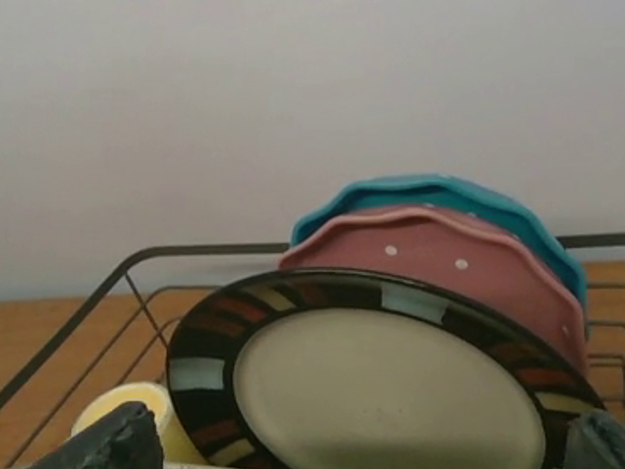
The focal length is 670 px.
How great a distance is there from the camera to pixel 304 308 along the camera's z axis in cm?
30.0

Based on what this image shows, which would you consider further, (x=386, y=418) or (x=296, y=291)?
(x=386, y=418)

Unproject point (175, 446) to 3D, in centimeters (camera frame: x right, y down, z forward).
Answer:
(-7.4, 11.5, 37.2)

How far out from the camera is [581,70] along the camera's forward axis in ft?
1.622

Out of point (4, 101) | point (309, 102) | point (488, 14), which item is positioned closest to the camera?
point (488, 14)

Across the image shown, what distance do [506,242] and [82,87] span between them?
0.440 meters

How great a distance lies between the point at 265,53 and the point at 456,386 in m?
0.349

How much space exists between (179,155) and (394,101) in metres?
0.215

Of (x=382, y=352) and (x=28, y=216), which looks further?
(x=28, y=216)

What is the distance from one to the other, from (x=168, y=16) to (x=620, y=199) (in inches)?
16.19

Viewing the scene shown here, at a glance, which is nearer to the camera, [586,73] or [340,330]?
[340,330]

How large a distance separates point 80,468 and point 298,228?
1.114ft

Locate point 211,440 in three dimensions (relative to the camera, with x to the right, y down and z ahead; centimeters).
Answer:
(-5.5, 11.4, 37.7)

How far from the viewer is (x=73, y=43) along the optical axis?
1.950 ft

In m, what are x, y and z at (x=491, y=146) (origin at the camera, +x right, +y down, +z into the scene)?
(0.151, -0.074, 0.549)

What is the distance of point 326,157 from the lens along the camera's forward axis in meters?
0.595

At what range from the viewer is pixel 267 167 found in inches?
24.29

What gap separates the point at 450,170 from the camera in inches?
22.52

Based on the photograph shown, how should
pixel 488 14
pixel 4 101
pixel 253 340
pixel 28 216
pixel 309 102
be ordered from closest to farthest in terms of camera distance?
pixel 253 340 < pixel 488 14 < pixel 309 102 < pixel 4 101 < pixel 28 216

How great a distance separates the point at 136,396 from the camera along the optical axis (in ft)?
1.280

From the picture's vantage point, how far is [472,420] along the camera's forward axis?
31.3cm

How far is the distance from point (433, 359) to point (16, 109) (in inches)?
20.53

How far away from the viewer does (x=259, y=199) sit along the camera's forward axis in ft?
2.100
